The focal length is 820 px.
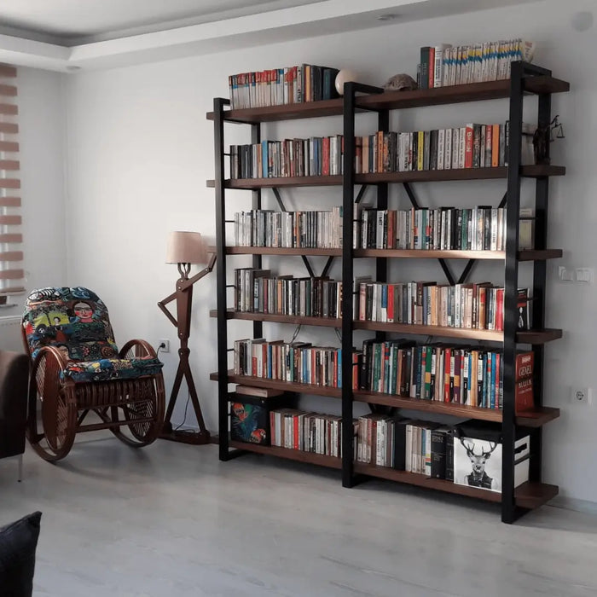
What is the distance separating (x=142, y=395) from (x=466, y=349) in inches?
77.8

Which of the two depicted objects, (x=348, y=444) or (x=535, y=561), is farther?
(x=348, y=444)

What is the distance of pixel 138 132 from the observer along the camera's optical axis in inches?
228

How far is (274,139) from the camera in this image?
16.6ft

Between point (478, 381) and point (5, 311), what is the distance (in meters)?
3.54

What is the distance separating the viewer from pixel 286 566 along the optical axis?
3393 millimetres

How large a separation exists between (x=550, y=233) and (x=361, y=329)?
3.65 feet

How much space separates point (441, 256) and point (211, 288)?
1.92 meters

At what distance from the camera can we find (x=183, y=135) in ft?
18.1

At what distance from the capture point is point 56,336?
5.14 meters

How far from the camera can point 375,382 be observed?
14.4 ft

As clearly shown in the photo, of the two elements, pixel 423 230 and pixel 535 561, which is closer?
pixel 535 561

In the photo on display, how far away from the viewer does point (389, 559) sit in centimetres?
346

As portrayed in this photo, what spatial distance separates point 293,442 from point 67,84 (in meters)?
3.33

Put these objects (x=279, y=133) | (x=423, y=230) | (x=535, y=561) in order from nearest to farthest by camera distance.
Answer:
(x=535, y=561) < (x=423, y=230) < (x=279, y=133)

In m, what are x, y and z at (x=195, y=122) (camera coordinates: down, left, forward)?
(-1.16, 0.68, 5.43)

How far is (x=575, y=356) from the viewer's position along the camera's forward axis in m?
4.06

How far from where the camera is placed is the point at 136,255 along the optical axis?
5.89 m

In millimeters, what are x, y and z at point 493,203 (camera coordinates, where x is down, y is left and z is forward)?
(-488, -1001, 4227)

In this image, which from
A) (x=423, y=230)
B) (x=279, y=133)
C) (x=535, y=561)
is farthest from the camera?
(x=279, y=133)

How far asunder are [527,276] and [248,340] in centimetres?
170

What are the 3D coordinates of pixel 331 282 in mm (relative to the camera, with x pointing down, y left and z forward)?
(-87, -181, 4527)

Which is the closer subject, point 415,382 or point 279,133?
point 415,382
